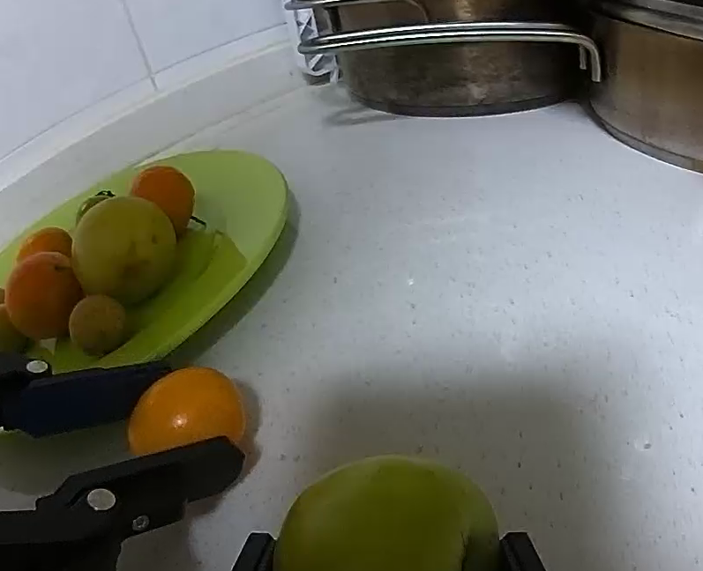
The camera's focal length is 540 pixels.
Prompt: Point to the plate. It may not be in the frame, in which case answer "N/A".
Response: (248, 208)

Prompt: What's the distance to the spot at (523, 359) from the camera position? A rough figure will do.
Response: about 17 cm

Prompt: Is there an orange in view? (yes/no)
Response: yes

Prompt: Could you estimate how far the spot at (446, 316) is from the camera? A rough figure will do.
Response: about 20 cm

